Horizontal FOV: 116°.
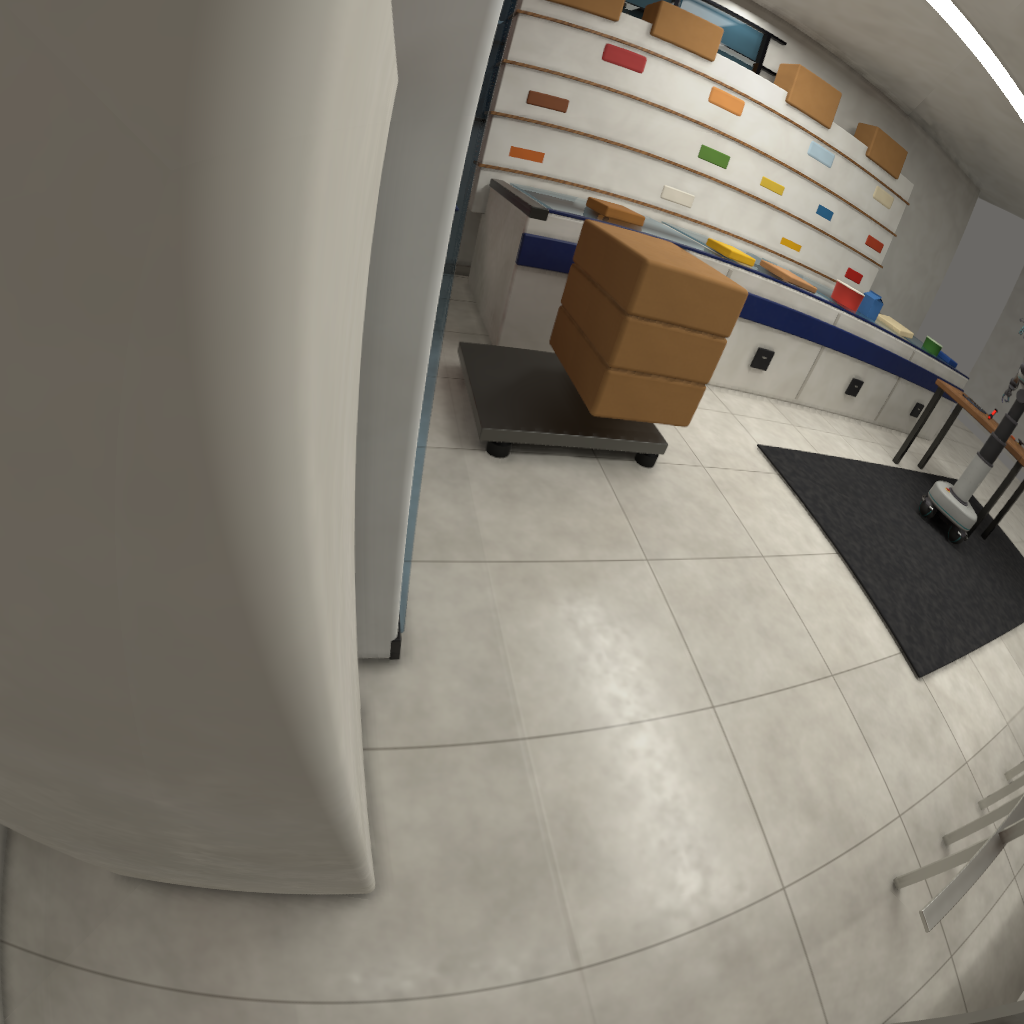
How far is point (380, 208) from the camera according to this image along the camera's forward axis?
1.792 feet

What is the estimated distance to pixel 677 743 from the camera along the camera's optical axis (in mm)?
1251

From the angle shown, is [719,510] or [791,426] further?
[791,426]

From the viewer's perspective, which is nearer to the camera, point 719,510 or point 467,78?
point 467,78

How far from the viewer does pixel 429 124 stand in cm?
48.1

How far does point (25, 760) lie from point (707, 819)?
1.38 m

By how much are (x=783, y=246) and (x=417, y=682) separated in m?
4.62

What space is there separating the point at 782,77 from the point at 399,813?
5.21 metres

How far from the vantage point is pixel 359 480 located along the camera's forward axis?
84.5cm

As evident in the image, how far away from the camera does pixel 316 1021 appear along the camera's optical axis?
573 millimetres

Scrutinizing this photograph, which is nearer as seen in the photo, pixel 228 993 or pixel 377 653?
pixel 228 993

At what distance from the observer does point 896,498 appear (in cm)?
274.5

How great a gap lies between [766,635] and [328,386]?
183.2 centimetres

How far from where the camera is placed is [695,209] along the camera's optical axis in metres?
3.38

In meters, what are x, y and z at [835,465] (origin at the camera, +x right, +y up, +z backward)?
(2.096, 0.301, -2.805)

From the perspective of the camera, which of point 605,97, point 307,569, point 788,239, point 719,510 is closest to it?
point 307,569

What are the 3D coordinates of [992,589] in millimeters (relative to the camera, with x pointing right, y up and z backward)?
(3220, -519, -2270)

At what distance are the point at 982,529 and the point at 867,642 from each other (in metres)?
2.75

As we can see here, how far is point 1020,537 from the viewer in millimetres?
3218

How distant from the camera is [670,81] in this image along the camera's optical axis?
2.60m

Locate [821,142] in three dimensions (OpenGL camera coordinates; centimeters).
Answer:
(267.7, 319.6, -295.9)

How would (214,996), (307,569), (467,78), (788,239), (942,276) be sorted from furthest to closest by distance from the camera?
(942,276), (788,239), (214,996), (467,78), (307,569)

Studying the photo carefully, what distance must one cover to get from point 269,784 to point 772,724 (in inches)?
61.34
